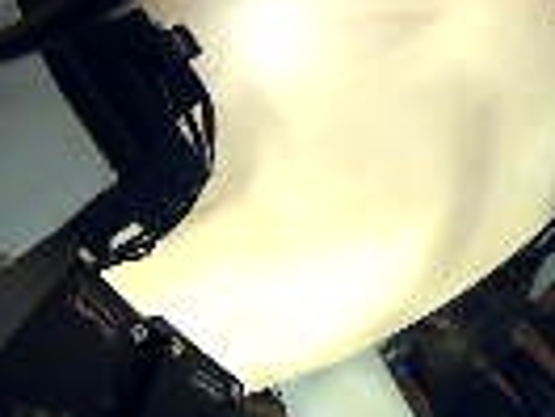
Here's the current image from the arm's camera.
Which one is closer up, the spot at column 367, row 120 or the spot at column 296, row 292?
the spot at column 367, row 120
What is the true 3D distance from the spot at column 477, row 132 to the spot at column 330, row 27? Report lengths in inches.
4.2 in
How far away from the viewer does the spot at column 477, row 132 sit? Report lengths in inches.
5.9 in
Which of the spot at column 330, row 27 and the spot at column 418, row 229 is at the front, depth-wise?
the spot at column 330, row 27
